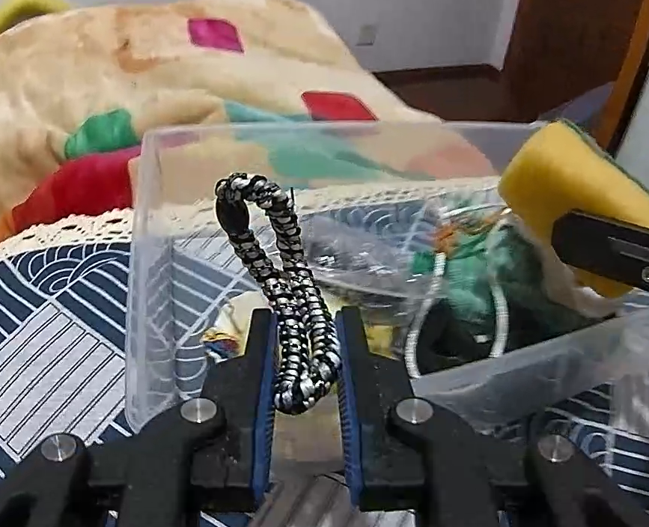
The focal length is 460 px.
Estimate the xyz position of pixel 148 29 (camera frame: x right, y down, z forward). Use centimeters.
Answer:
(-26.5, -34.5, 59.0)

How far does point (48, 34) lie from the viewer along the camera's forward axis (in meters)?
0.536

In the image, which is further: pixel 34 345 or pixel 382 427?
pixel 34 345

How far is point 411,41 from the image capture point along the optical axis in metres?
1.837

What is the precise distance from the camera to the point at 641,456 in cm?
18.3

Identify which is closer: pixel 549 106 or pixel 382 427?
pixel 382 427

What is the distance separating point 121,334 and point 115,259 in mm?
56

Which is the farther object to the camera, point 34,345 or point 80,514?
point 34,345

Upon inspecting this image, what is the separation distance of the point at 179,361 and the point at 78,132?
40.4cm

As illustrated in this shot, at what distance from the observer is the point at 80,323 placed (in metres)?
0.206

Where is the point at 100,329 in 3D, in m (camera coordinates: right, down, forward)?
(-0.109, 0.035, 0.206)

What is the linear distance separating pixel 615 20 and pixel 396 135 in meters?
1.914

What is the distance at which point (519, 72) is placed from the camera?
6.667 ft

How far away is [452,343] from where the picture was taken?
0.580ft

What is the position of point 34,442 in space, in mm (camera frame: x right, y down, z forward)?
(-121, 80, 157)

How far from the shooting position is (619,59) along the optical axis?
1.510 metres

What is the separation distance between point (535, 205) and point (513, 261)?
0.040 m

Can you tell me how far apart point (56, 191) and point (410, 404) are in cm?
40.8

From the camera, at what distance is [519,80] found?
2048 mm

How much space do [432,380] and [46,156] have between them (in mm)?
508

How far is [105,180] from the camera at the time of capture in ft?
1.205

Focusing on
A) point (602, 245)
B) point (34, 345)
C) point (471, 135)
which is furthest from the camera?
point (471, 135)

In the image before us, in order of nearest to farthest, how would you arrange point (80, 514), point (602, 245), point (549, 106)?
1. point (80, 514)
2. point (602, 245)
3. point (549, 106)
